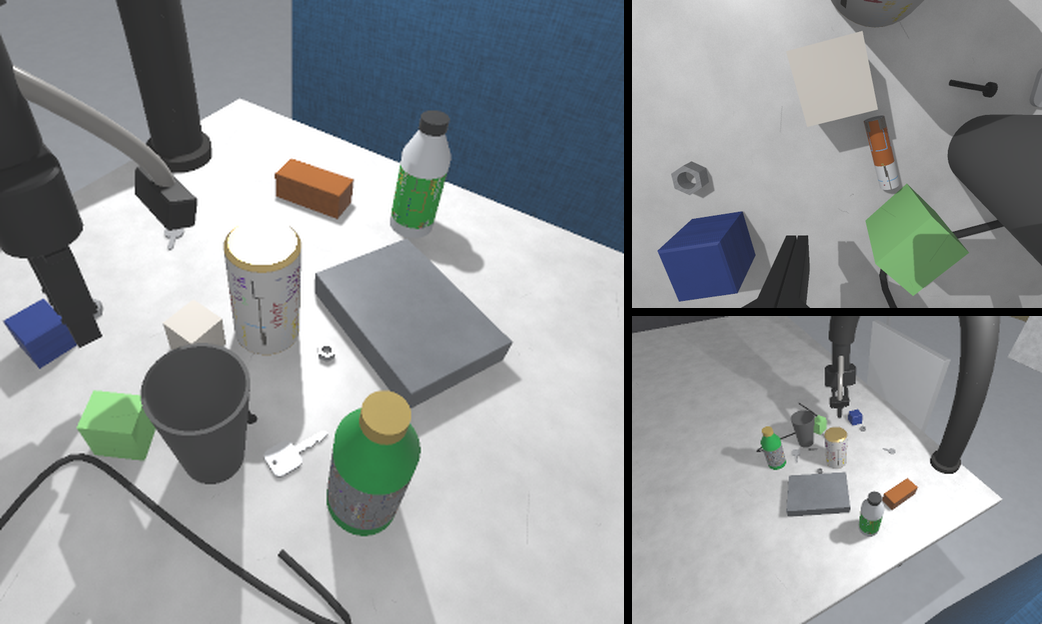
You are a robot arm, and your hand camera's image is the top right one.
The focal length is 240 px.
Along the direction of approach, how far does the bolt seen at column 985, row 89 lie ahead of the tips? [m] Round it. 0.05 m
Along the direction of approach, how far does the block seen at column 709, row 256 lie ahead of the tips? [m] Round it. 0.02 m
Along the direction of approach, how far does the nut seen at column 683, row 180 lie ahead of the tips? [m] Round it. 0.05 m
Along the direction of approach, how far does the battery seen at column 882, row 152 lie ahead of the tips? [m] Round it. 0.05 m
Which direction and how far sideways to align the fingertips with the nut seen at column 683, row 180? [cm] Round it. Left by 9 cm
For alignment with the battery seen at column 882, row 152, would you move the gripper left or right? Right
